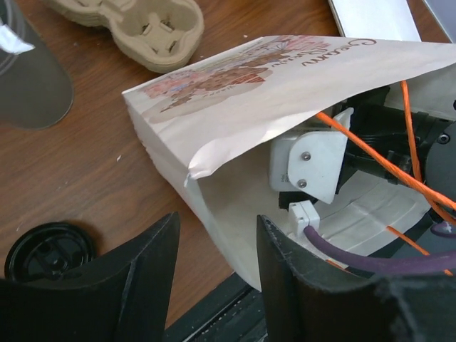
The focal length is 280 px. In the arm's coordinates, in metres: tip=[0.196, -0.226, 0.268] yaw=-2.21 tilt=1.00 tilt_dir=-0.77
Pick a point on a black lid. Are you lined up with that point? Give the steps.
Black lid: at (53, 249)
Where the gripper would land if it went straight down: (188, 215)
Error right in the picture ≈ -0.165 m
Error up in the picture ≈ -0.041 m
Picture right, in the arm's axes = (cos(yaw), sin(yaw)) = (cos(-2.21), sin(-2.21)) = (-0.597, -0.803)
Picture up, in the arm's axes = (-sin(yaw), cos(yaw)) = (0.803, -0.597)
Move = error right · picture right + error up · picture up = -0.165 · (-0.597, -0.803) + (-0.041) · (0.803, -0.597) = (0.066, 0.157) m
Target = tip + move = (0.196, -0.226) + (0.066, 0.157) = (0.262, -0.069) m
Distance to move = √(0.066² + 0.157²) = 0.170 m
Lined up (within 0.02 m)? 0.170 ≥ 0.02, so no
